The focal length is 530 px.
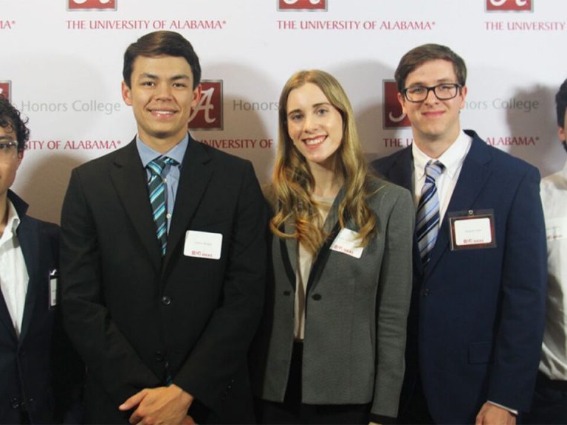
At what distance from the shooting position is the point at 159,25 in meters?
2.85

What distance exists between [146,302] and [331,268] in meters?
0.73

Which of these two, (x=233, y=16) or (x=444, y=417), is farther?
(x=233, y=16)

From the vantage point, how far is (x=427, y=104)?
2.39m

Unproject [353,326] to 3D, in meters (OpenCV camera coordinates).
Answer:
(0.27, 0.45, 2.08)

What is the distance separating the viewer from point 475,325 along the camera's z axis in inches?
89.8

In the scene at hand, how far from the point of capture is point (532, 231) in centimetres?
227

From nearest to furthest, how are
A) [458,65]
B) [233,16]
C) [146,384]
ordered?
[146,384] → [458,65] → [233,16]

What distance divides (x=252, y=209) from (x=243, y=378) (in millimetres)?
694

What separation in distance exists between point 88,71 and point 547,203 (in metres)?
2.49

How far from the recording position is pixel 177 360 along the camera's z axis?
6.69 feet

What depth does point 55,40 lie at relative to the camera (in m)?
2.85

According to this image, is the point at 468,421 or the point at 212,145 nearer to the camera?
the point at 468,421

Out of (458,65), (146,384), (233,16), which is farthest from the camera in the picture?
(233,16)

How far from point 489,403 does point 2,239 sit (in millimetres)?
2158

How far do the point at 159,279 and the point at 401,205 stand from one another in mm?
1003

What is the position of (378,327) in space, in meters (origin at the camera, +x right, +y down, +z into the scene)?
(0.38, 0.46, 2.13)

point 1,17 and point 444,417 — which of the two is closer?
point 444,417

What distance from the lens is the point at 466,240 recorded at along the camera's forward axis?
2.27 metres

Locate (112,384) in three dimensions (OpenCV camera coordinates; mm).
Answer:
(-637, 640, 1961)

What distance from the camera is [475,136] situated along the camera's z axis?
249 centimetres

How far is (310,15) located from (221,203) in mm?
1364

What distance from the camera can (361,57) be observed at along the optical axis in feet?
9.62
